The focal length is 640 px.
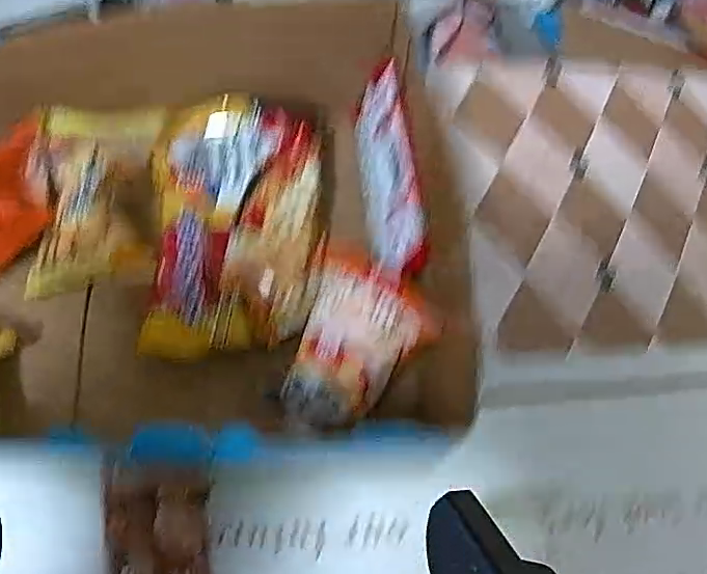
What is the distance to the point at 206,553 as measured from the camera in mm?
327

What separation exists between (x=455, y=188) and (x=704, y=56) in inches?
32.54

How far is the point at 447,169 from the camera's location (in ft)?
1.003

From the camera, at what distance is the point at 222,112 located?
400 millimetres

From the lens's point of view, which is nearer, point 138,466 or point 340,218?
point 138,466

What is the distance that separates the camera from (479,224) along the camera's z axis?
1.374ft

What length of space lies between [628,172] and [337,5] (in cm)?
24.3

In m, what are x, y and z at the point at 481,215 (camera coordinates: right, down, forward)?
(0.086, -0.047, 0.421)

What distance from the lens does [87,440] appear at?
0.238m

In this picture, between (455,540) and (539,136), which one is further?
(539,136)

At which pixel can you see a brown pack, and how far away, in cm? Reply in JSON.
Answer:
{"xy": [160, 541], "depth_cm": 32.1}

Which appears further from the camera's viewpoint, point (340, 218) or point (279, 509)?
point (340, 218)

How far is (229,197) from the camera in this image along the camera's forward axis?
0.362m

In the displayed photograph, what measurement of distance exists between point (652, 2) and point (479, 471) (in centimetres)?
89.4

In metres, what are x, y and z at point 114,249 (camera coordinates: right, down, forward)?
(-0.139, -0.023, 0.358)

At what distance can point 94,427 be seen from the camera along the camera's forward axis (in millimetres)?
346

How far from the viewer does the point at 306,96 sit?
1.369 feet

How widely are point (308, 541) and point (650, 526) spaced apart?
0.211 metres
